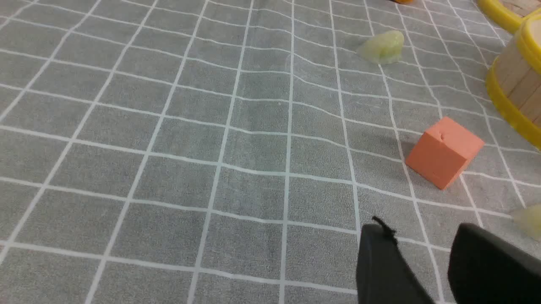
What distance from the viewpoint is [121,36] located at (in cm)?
33.6

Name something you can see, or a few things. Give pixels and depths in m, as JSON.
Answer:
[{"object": "orange cube", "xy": [443, 152], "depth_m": 0.275}]

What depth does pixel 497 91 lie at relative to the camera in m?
0.395

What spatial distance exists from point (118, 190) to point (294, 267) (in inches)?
4.44

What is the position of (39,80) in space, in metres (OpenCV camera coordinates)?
(-0.169, -0.055, 0.277)

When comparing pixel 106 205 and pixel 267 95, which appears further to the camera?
pixel 267 95

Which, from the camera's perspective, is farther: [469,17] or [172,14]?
[469,17]

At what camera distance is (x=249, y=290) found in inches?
7.97

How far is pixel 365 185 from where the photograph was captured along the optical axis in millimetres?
274

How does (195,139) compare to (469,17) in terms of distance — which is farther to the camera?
(469,17)

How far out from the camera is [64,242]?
0.199 metres

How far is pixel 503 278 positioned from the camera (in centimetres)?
9.0

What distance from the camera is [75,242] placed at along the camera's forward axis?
0.200 m

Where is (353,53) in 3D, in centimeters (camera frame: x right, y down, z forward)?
(8.5, -10.9, 40.2)

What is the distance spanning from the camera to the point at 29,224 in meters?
0.201

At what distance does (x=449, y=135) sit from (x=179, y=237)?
7.97 inches

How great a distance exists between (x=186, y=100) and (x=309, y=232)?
0.141m

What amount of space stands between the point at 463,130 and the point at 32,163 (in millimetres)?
293
